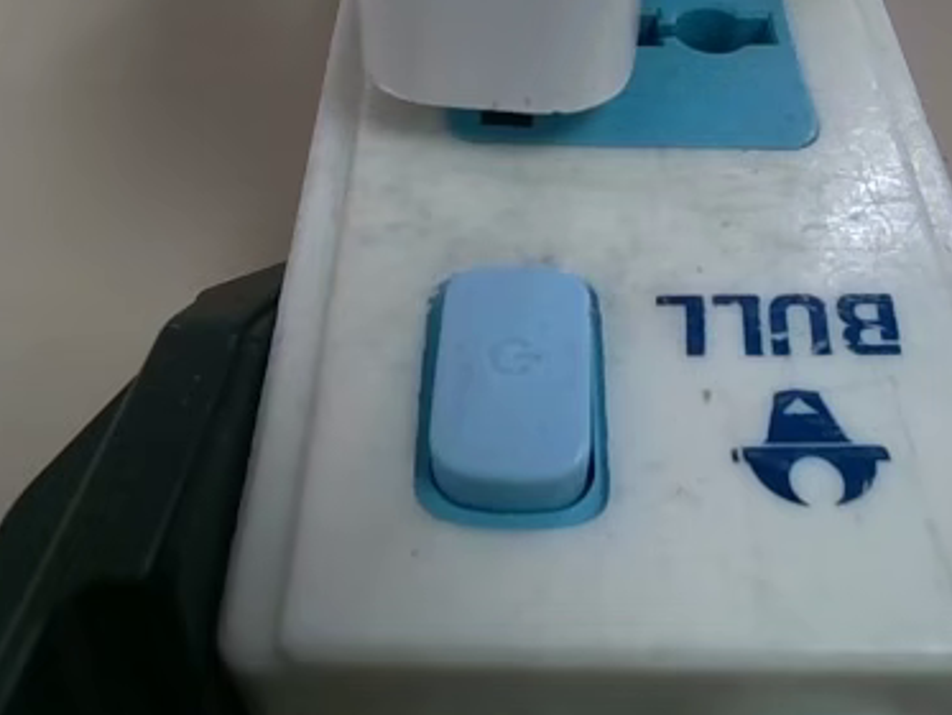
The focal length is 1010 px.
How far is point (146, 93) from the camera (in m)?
0.137
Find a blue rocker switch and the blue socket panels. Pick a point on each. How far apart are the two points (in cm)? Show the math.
Blue rocker switch: pixel (514, 397), depth ≈ 6.9 cm
Blue socket panels: pixel (728, 37), depth ≈ 10.2 cm
Offset in the image plane ≈ 3.7 cm
Depth offset = 10.2 − 6.9 = 3.3 cm
Total distance = √(offset in the image plane² + depth offset²) = √(3.7² + 3.3²) = 5.0 cm
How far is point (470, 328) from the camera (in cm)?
7.2
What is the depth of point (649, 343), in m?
0.075
